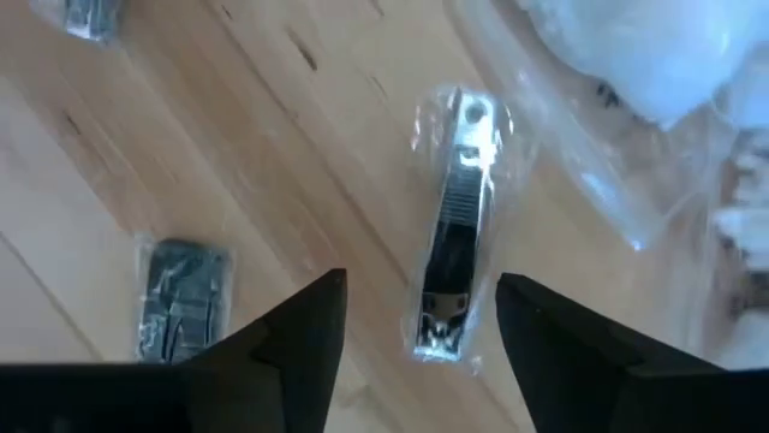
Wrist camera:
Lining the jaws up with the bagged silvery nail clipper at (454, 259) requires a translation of 0.4 in right and 0.1 in up.
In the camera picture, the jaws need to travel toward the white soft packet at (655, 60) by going up.
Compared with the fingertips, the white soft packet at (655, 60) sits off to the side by 2.1 in right.
